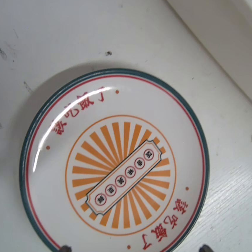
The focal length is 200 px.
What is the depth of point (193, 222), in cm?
20.6
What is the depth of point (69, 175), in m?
0.193
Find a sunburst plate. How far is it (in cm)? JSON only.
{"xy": [113, 172], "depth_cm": 20.3}
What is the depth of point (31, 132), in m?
0.171
